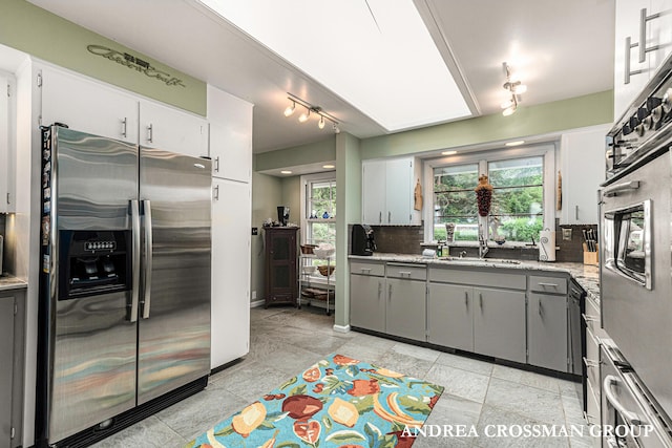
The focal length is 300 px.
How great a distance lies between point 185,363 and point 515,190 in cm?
377

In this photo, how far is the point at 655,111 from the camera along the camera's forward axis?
78cm

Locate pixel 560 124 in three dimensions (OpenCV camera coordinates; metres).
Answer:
(2.20, -0.98, 2.98)

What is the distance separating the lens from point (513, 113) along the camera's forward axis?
10.5ft

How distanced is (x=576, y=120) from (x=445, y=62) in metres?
1.57

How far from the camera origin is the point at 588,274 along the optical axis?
2383mm

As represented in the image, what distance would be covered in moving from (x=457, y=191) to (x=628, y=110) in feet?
9.70

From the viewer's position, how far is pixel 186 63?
7.72 feet

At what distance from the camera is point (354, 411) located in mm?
2186

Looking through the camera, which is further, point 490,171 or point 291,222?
point 291,222

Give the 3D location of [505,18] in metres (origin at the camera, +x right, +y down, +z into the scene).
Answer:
(1.06, -1.29, 1.90)

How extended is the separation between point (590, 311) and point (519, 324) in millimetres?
1178

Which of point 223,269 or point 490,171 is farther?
point 490,171

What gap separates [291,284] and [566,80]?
4.42 m

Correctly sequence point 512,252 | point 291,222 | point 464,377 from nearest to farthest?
point 464,377, point 512,252, point 291,222

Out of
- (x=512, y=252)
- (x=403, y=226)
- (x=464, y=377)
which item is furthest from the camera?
(x=403, y=226)

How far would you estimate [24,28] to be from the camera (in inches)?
68.1

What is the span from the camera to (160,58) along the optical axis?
2289 millimetres

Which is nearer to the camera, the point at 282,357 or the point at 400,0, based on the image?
the point at 400,0

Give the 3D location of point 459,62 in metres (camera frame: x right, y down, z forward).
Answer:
(0.97, -1.27, 2.38)

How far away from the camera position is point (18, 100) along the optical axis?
193cm

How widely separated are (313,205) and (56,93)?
3.99 metres

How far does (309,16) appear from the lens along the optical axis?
2.22 metres
